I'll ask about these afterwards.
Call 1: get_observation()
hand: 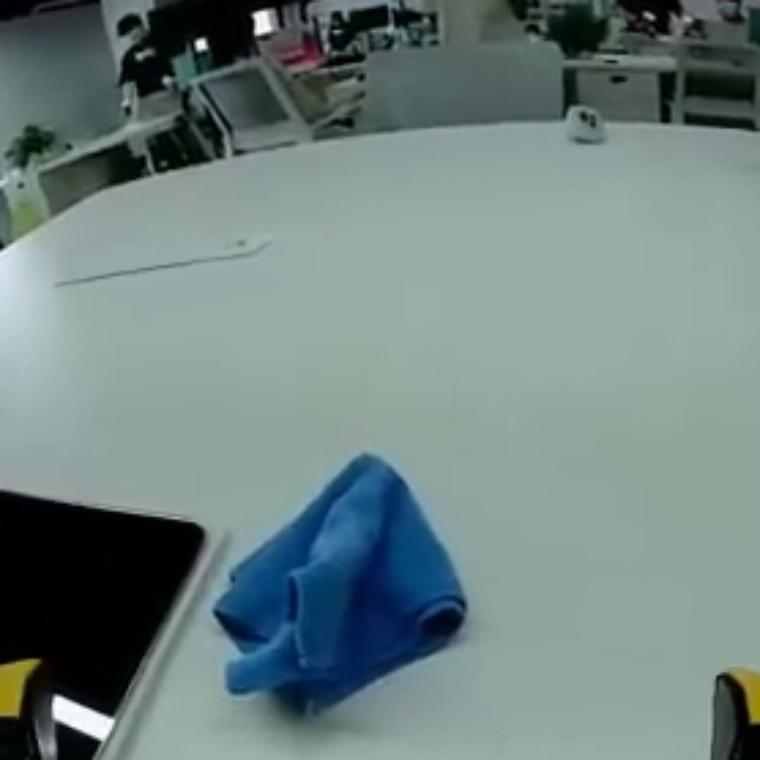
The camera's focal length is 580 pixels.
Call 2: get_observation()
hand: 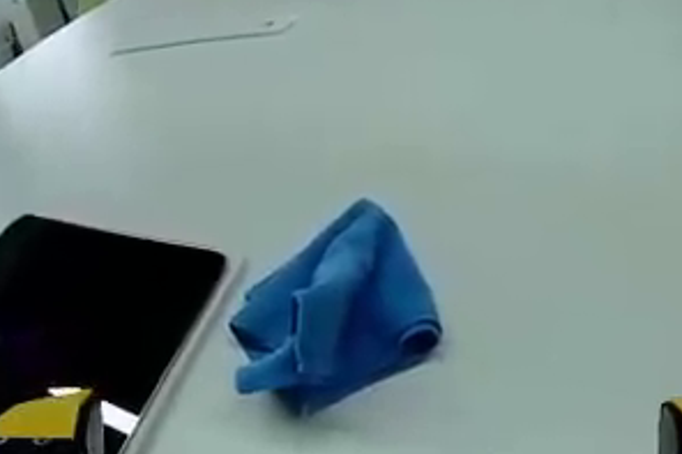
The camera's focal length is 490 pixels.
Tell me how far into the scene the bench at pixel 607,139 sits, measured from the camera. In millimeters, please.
about 286 mm
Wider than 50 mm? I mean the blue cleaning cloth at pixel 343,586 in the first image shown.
yes
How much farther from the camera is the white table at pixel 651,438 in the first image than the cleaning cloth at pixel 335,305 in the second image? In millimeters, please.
69 mm
